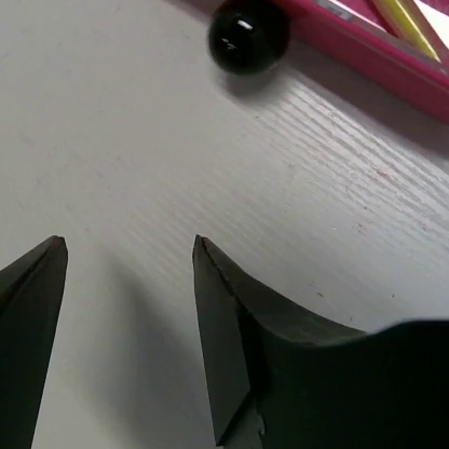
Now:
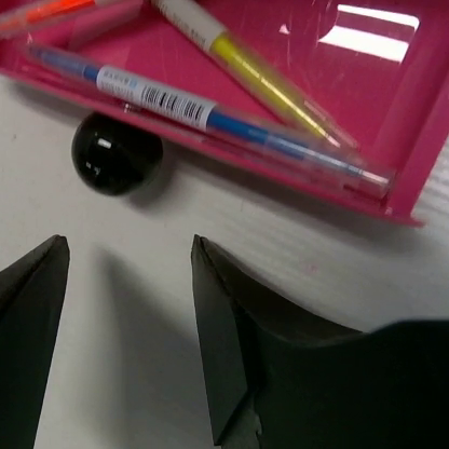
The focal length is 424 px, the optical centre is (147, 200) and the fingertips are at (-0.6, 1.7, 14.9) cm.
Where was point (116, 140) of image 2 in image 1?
[257, 24]
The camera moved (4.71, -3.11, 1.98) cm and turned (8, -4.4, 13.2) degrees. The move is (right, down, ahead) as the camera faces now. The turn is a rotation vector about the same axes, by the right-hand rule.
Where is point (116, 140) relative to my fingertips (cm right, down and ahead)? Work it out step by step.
Same point in image 1: (257, 24)
Lens distortion: small
Corrected for the turn = (257, 24) rotated by (-8, 4.4, -13.2) degrees = (250, 64)
Parallax in x = 250 - 116 = 134 px
Pixels from centre = 250 - 147 = 103 px
Depth = (focal length * move right - pixels from centre * move ahead) / parallax = (424 * 4.71 - 103 * 1.98) / 134 = (1997.04 - 203.94) / 134 = 1793.1 / 134 = 13.4 cm
Right of the camera = (x - centre x) * depth / focal length = (116 - 147) * 13.4 / 424 = -1.0 cm
Down from the camera = (y - centre y) * depth / focal length = (140 - 200) * 13.4 / 424 = -1.9 cm
Offset = (right, down, depth) - fingertips = (-1.0, -1.9, 13.4) - (-0.6, 1.7, 14.9) = (-0.4, -3.6, -1.5) cm
If I closed now, would that point be between the fingertips? no
